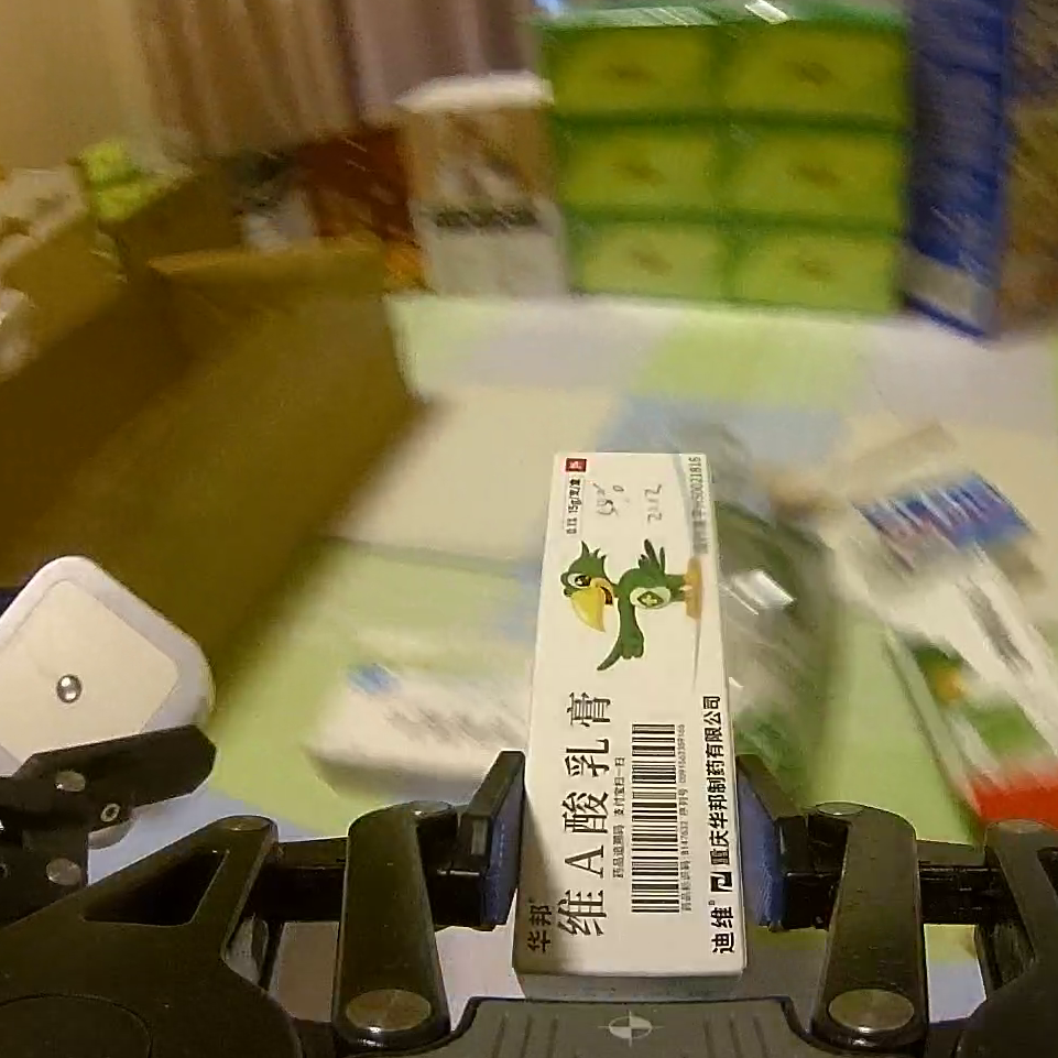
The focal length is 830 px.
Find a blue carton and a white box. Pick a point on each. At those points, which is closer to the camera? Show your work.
Blue carton: at (1025, 69), depth ≈ 42.8 cm
White box: at (628, 840), depth ≈ 12.2 cm
Depths: 12.2 < 42.8
Closer: white box
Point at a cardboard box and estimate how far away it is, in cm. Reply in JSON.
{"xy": [199, 427], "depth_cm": 34.0}
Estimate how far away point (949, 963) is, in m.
0.238
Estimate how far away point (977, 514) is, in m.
0.372
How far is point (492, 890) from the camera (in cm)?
9.7
